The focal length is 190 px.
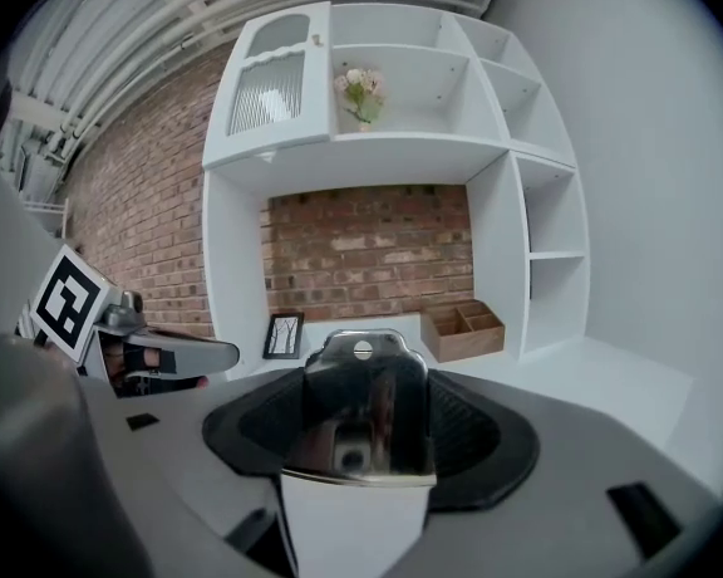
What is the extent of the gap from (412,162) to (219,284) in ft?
1.815

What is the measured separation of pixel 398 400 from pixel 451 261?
0.665 metres

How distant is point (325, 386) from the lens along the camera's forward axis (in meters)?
0.084

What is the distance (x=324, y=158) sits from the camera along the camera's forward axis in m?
0.375

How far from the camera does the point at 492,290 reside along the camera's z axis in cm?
47.7

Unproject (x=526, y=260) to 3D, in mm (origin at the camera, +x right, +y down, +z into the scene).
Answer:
(372, -59, 341)

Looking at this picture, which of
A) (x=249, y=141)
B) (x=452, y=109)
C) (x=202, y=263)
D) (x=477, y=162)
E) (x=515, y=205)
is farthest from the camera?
(x=202, y=263)

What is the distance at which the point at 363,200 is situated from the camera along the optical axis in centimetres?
62.4

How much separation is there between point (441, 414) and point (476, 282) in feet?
1.968

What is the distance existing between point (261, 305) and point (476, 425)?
623 mm

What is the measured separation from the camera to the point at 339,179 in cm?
48.9

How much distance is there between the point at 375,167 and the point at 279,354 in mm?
593

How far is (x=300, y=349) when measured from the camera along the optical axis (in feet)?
1.893

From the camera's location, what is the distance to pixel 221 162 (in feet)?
1.016

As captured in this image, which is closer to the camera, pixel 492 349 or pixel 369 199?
pixel 492 349

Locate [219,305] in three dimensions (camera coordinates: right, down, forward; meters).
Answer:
(-0.323, 0.042, 0.375)

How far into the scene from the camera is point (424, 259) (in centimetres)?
64.9

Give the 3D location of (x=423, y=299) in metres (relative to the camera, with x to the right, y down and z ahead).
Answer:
(0.226, 0.040, 0.668)

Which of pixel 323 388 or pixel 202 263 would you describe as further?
pixel 202 263

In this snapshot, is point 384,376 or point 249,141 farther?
point 249,141

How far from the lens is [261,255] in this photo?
1.903 ft

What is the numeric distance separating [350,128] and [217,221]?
0.439 m

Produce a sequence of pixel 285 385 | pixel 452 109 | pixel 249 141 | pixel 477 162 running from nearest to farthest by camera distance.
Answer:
pixel 285 385 < pixel 249 141 < pixel 477 162 < pixel 452 109
